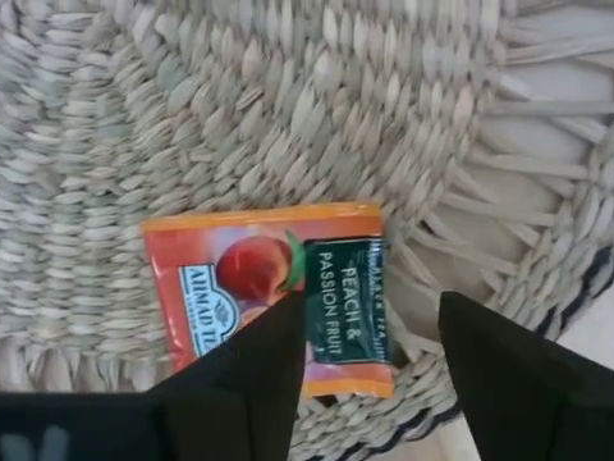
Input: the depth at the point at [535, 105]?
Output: 4.4 in.
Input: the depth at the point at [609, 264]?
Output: 4.6 in.
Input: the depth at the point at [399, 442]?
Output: 5.5 in.
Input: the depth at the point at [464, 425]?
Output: 5.3 in.
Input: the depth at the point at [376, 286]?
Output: 4.7 in.
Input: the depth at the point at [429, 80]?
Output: 4.5 in.
